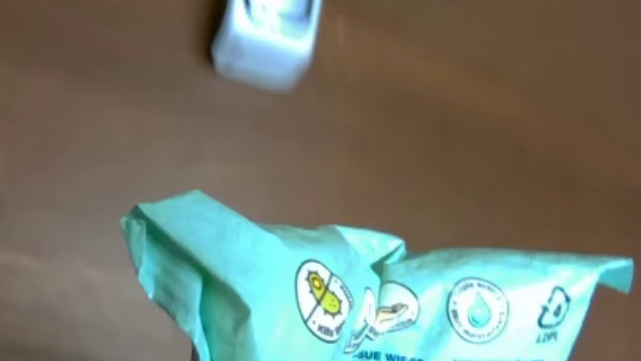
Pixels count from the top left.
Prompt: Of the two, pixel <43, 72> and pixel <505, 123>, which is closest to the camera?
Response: Pixel <43, 72>.

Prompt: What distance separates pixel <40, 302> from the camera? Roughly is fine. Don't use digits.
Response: Three hundred sixty-nine millimetres.

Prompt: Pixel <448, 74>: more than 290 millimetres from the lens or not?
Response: Yes.

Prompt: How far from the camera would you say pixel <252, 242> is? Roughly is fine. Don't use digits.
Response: Seventy-eight millimetres.

